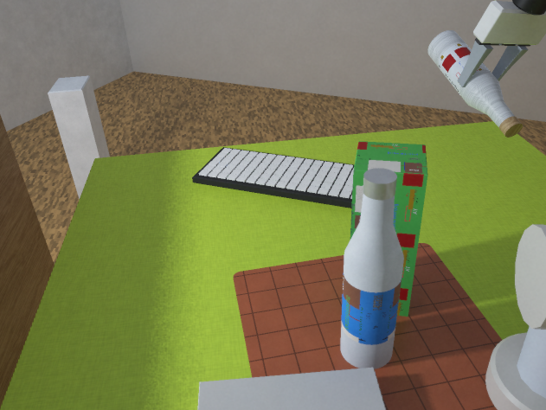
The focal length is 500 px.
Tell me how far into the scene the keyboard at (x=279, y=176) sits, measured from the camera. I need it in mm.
The keyboard at (x=279, y=176) sits 906 mm from the camera.
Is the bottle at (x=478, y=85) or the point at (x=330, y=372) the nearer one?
Between the point at (x=330, y=372) and the bottle at (x=478, y=85), the nearer to the camera turns out to be the point at (x=330, y=372).
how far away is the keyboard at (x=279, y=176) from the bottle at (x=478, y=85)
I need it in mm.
The distance separating the bottle at (x=478, y=85) and the keyboard at (x=279, y=176) is roughly 367 mm.
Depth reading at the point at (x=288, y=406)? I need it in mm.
The point at (x=288, y=406) sits 499 mm from the camera.
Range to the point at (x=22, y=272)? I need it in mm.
From the lens, the point at (x=22, y=272) is about 1001 mm away.
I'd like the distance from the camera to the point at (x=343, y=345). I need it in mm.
From where the picture was taken, the point at (x=343, y=345) is about 570 mm away.
